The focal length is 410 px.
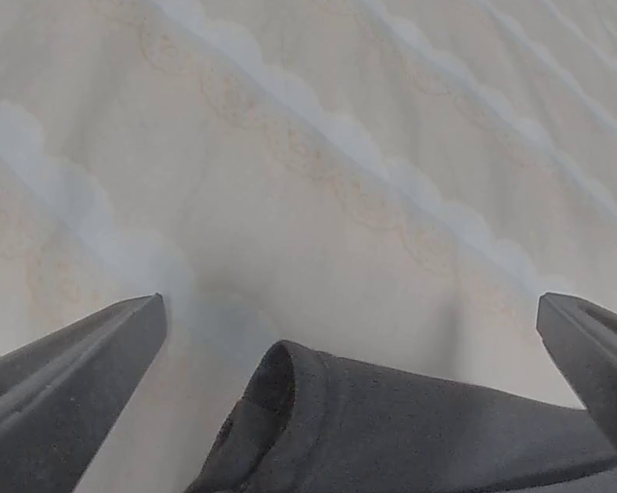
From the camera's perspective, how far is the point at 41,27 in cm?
11.0

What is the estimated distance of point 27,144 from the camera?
10.5 cm

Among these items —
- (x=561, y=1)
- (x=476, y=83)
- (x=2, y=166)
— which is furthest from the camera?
(x=561, y=1)

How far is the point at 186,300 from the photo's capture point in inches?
4.54

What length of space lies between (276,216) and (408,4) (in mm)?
140

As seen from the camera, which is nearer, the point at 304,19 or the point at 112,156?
the point at 112,156

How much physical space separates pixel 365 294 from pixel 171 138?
79 millimetres

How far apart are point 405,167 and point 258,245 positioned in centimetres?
6.6

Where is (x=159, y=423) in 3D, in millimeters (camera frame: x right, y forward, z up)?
(-38, 106, -48)

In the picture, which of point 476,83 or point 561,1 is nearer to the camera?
point 476,83

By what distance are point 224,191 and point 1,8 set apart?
0.335ft

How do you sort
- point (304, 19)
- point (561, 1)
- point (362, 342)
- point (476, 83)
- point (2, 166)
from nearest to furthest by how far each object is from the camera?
1. point (2, 166)
2. point (362, 342)
3. point (304, 19)
4. point (476, 83)
5. point (561, 1)

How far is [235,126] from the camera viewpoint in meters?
0.131

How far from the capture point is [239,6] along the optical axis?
14.1 centimetres

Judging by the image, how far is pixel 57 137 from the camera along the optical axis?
109 mm

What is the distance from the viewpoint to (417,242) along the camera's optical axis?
0.147 meters

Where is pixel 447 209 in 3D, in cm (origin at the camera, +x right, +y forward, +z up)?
(5.4, 15.6, 1.3)

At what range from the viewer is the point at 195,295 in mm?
116

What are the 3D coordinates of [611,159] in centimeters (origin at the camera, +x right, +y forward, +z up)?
(19.3, 21.6, 4.3)

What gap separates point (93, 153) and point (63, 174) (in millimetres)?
11

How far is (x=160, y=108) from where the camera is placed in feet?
0.402

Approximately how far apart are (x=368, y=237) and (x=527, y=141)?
0.113 m

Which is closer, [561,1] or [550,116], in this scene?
[550,116]
